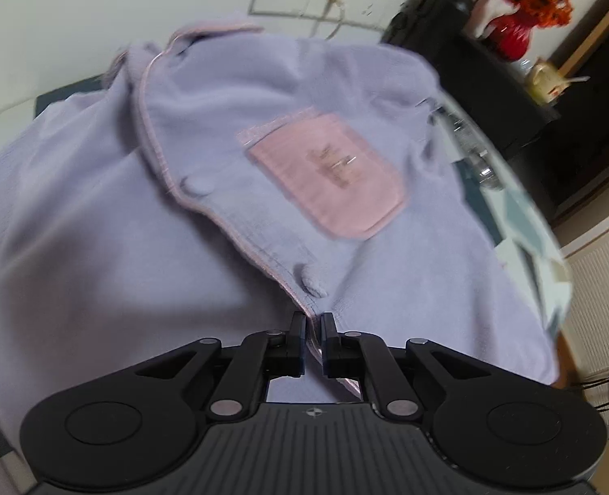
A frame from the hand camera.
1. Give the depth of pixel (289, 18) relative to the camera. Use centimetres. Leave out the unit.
36.1
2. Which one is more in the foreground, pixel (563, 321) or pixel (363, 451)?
pixel (363, 451)
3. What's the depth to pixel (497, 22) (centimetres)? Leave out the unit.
41.3
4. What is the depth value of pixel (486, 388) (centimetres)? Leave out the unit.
6.0
